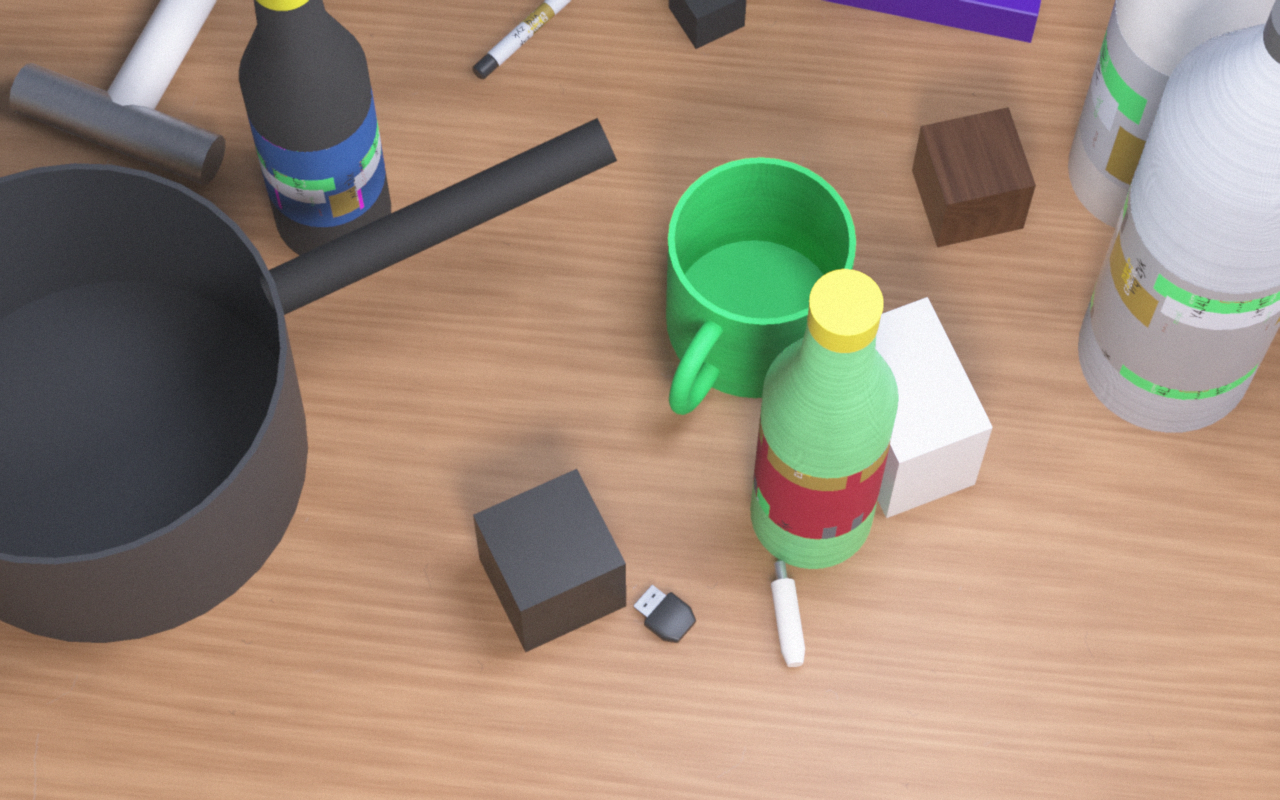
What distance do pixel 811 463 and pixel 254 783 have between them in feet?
1.001

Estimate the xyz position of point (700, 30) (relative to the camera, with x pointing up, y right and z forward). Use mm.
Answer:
(193, 32, 1397)

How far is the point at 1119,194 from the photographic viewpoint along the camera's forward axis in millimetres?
1340

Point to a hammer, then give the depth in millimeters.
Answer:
(131, 99), 1370 millimeters

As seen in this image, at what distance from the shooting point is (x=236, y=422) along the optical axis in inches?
51.94

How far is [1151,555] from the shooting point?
1.296m

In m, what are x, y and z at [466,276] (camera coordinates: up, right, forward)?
(0.063, -0.088, 1.357)

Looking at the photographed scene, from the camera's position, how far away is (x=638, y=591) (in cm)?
128.8

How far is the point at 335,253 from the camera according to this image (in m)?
1.227

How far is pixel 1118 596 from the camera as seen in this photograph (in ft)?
4.225

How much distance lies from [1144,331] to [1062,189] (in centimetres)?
15.6

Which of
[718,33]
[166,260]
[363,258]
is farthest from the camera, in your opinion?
[718,33]

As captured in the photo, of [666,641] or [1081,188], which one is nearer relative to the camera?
[666,641]

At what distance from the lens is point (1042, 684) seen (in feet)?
4.166

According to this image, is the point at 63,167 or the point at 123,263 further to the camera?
the point at 123,263

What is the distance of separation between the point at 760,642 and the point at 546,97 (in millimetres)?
318

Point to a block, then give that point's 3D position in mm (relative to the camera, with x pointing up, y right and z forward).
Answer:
(928, 412), at (-6, 135, 1250)

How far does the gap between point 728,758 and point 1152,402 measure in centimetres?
26.9

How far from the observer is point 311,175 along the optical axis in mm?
1275
